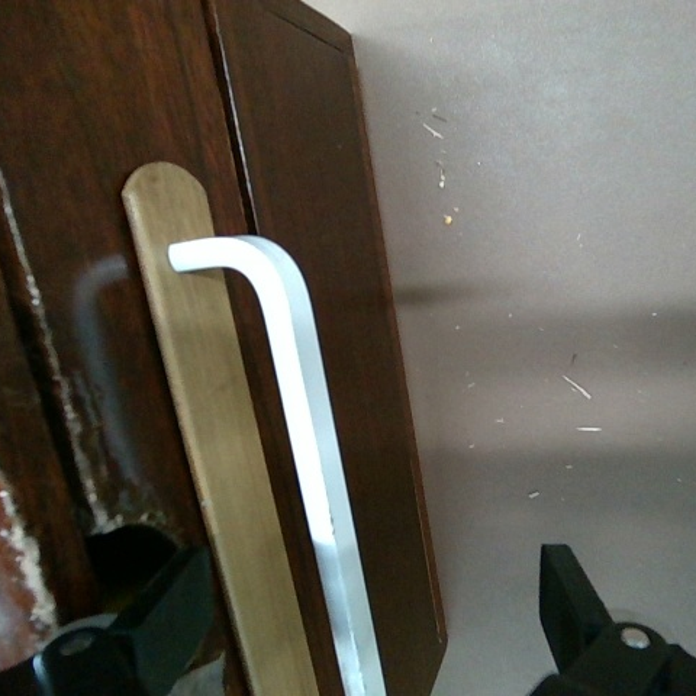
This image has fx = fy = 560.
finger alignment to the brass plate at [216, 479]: left 4.2 cm, then up 2.9 cm
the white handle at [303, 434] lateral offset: left 1.7 cm
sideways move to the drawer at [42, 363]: left 6.4 cm
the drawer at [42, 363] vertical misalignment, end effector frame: up 6.5 cm
